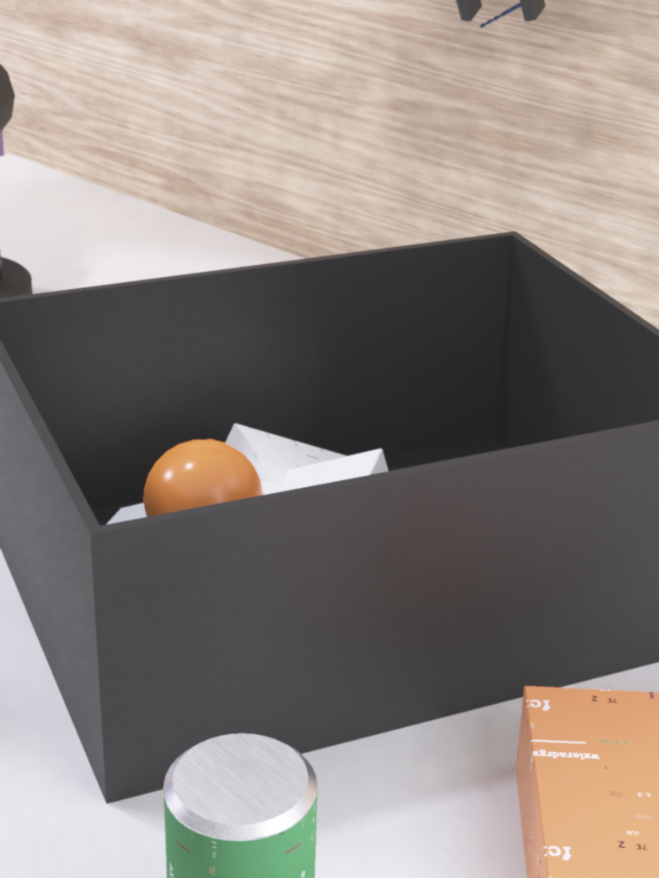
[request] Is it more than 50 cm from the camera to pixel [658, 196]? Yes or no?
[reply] Yes.
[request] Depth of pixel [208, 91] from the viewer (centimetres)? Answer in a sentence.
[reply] It's about 151.1 cm away.
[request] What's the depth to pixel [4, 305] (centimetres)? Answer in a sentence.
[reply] It's about 96.2 cm away.
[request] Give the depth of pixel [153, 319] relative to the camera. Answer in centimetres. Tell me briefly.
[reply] Maybe 100.8 cm.
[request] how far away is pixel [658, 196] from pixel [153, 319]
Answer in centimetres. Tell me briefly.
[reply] Roughly 44.7 cm.
